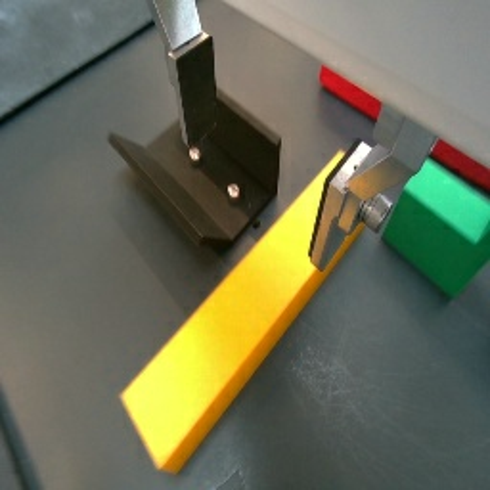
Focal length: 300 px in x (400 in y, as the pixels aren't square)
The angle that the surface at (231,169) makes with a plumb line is 89°.
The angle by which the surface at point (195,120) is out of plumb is 3°.
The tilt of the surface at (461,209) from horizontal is 1°.
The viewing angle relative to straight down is 33°.
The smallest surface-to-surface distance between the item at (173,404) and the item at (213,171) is 28 mm.
